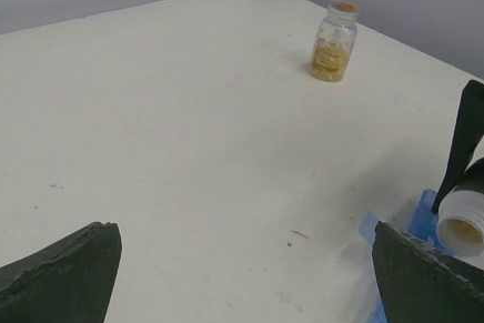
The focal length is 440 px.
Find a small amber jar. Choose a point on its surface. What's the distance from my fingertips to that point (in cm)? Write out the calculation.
Where the fingertips would meet: pixel (243, 233), depth ~ 14.9 cm
Small amber jar: pixel (335, 32), depth ~ 55.4 cm
Forward = object depth - fingertip depth = 55.4 - 14.9 = 40.5 cm
Right of the fingertips ~ 11.8 cm
Down from the fingertips ~ -20.7 cm
Distance = sqrt(forward**2 + right**2 + down**2) = sqrt(40.5**2 + 11.8**2 + (-20.7)**2) = 47.0 cm
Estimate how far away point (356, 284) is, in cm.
34.5
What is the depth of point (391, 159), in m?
0.48
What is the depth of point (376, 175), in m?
0.45
